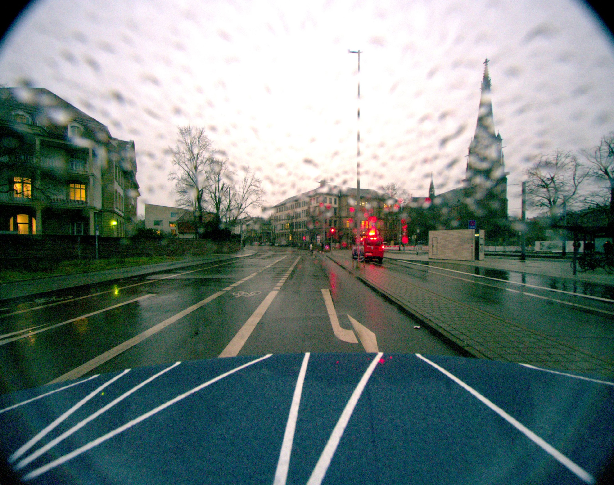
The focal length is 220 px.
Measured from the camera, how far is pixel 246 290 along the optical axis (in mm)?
7988

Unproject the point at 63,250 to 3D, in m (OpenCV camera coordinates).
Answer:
(-22.67, 0.54, 19.99)

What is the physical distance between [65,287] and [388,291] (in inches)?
486

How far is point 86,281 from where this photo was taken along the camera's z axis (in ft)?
32.1

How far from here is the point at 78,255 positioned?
2063 cm

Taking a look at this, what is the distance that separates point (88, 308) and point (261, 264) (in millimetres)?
11991

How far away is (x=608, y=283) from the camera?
9023 millimetres

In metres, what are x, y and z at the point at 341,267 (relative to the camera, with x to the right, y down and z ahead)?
(2.12, 1.42, 13.82)

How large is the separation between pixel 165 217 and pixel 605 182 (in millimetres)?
108289

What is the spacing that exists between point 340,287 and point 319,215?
70.8m

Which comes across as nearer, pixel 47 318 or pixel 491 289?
pixel 47 318

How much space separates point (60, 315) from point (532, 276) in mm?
18500

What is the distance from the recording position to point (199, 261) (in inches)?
783

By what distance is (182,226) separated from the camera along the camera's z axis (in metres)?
61.6

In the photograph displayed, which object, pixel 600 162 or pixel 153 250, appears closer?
pixel 153 250

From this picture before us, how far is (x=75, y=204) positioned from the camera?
95.2 feet

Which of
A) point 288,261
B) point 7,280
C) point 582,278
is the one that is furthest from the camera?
point 288,261

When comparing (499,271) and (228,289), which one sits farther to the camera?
(499,271)

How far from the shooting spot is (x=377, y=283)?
7973mm

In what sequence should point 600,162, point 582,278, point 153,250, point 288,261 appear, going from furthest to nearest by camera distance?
point 600,162, point 153,250, point 288,261, point 582,278

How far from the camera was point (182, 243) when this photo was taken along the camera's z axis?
91.3 feet

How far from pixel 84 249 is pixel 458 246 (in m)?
35.1

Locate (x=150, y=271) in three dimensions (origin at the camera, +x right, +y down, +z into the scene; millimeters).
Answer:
(-9876, 1624, 13477)
